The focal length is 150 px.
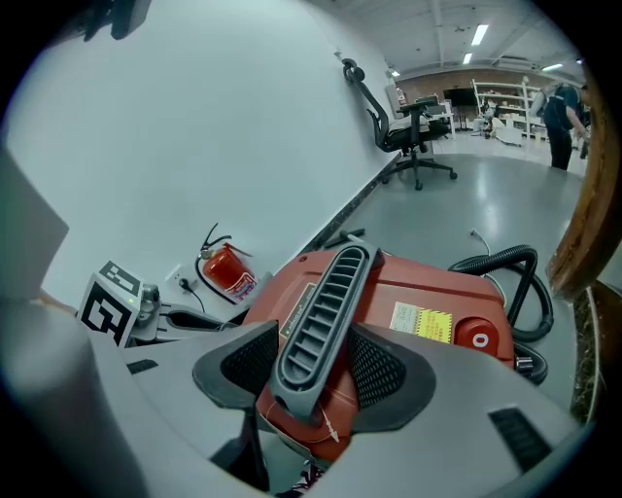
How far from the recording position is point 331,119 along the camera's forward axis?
78.4 cm

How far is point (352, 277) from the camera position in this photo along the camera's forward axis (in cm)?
10.5

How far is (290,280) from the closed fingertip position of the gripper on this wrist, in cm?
6.9

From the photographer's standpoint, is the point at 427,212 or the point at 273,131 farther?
the point at 427,212

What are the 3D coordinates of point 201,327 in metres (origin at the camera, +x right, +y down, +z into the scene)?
(-0.173, 0.121, 0.183)

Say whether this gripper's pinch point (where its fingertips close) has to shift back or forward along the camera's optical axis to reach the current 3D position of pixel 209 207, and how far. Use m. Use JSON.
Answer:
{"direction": "forward", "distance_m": 0.375}

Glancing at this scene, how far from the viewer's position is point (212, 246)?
454mm

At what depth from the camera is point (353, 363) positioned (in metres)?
0.09

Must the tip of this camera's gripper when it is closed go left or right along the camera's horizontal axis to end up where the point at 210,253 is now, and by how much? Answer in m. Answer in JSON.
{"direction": "left", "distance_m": 0.334}

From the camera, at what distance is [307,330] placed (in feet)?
0.31

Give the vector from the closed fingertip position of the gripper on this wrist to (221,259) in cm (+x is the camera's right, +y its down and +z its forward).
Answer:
(-29.8, -2.4, 34.1)

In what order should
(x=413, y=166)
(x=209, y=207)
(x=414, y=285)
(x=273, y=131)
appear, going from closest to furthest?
1. (x=414, y=285)
2. (x=209, y=207)
3. (x=273, y=131)
4. (x=413, y=166)

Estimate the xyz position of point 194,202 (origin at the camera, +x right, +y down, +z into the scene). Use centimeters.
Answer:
(-42.9, -17.6, 44.1)

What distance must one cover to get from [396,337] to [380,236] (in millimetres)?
816

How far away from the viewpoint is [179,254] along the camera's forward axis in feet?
1.42

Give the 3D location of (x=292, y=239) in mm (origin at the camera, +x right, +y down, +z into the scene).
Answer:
(-106, -58, 779)

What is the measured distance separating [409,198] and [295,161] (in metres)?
0.85

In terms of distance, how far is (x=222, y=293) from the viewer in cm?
51.3

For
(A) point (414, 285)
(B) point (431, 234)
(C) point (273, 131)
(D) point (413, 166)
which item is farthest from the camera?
(D) point (413, 166)

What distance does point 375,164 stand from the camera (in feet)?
4.11

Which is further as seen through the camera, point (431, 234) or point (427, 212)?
point (427, 212)

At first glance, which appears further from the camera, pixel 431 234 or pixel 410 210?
pixel 410 210

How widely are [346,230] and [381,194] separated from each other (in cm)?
53.9

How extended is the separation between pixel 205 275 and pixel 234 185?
0.37 meters

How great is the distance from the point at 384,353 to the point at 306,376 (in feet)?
0.16

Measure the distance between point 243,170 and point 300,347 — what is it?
0.66m

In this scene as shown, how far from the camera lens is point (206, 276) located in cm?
45.1
